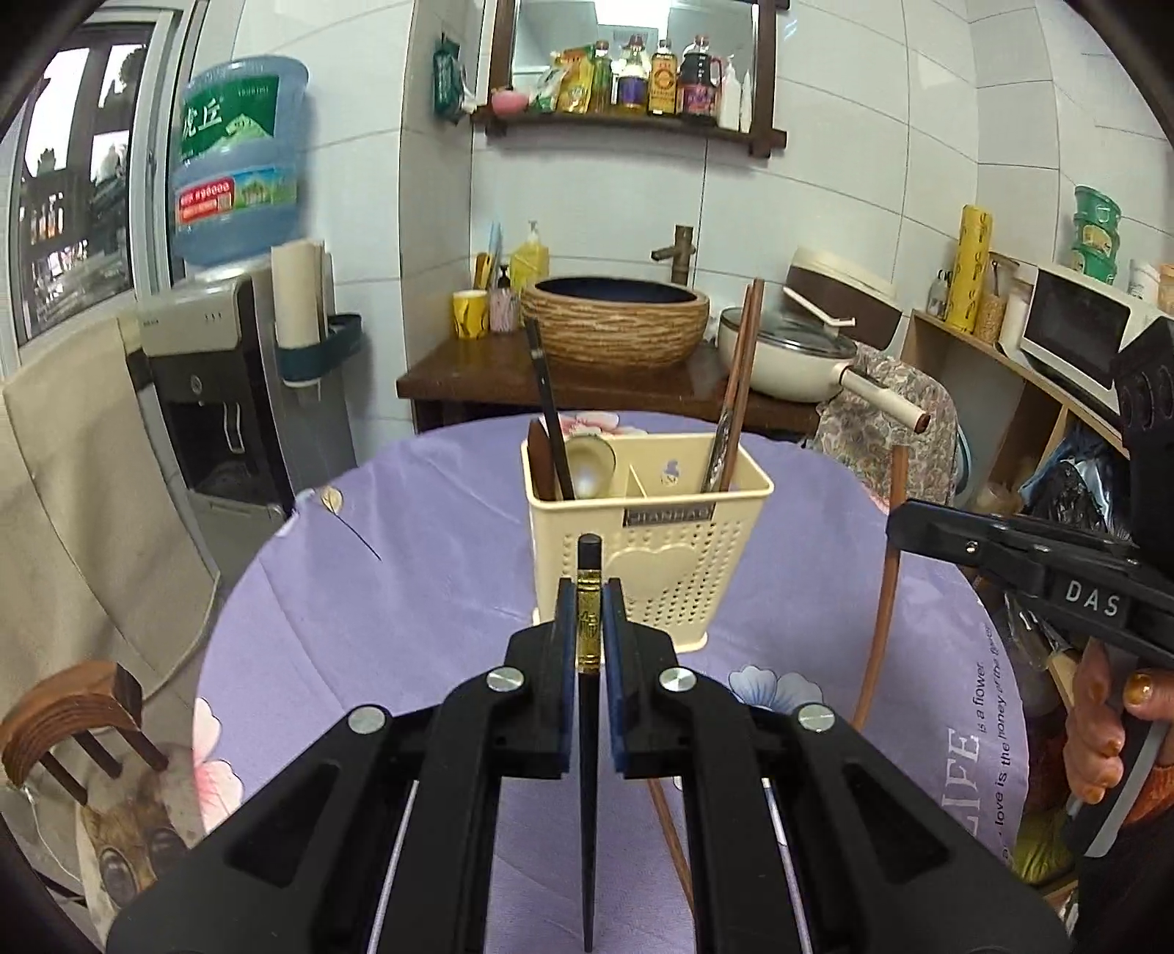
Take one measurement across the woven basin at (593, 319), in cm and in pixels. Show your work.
Actual span ~ 34.1 cm
Edge pixels: (521, 313), (703, 330)
Span in pixels = sqrt((703 - 521)**2 + (330 - 313)**2) = 183 px
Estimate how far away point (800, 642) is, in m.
0.325
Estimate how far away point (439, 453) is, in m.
0.529
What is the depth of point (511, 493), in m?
0.482
